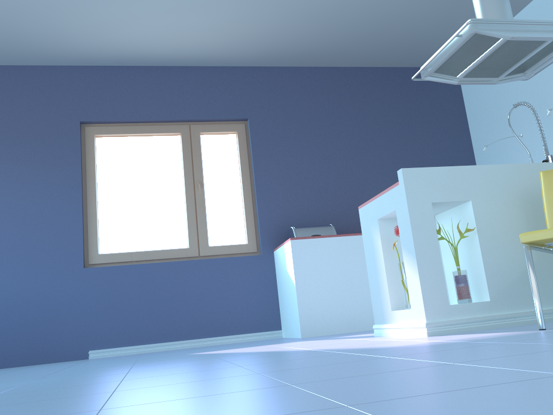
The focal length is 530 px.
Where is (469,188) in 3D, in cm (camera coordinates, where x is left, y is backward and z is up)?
(-96, -265, 10)

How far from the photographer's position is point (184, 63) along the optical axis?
15.7ft

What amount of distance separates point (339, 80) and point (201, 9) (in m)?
1.66

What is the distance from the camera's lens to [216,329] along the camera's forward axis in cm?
437

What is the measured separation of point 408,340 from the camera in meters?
2.28

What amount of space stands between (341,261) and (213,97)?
6.33 ft

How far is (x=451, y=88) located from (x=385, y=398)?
5096mm

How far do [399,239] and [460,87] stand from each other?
316 cm

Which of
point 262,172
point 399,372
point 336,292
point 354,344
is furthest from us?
point 262,172

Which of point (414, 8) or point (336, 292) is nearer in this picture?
point (336, 292)

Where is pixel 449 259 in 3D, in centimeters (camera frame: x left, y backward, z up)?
(-93, -286, -28)

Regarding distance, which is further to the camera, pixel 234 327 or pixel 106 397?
pixel 234 327

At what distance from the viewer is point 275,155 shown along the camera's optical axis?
4.84 meters

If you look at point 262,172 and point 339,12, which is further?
point 262,172

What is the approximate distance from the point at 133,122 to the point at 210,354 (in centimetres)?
258

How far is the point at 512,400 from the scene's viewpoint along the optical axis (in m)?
0.72

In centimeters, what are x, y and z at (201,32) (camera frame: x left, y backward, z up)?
(62, -433, 143)

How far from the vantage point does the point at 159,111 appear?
4694 millimetres

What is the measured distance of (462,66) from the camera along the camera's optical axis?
334cm

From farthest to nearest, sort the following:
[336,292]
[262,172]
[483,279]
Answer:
[262,172] → [336,292] → [483,279]

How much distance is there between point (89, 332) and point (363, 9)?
11.0 ft

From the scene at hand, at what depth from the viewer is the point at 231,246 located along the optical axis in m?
4.60

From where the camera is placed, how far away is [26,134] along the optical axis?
14.4 ft
